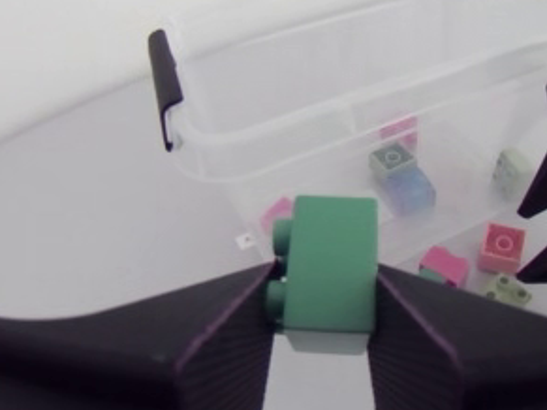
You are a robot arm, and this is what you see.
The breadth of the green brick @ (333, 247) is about 2.0 centimeters.
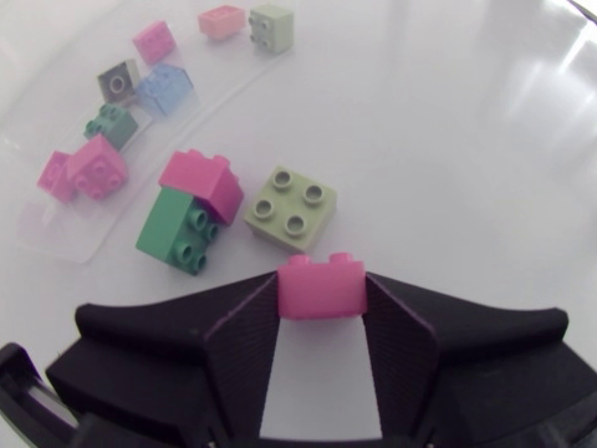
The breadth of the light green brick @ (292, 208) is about 3.3 centimeters.
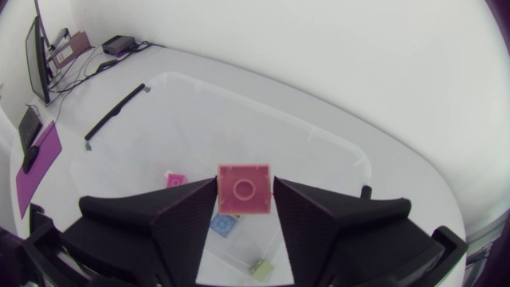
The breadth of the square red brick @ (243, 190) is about 3.6 centimeters.
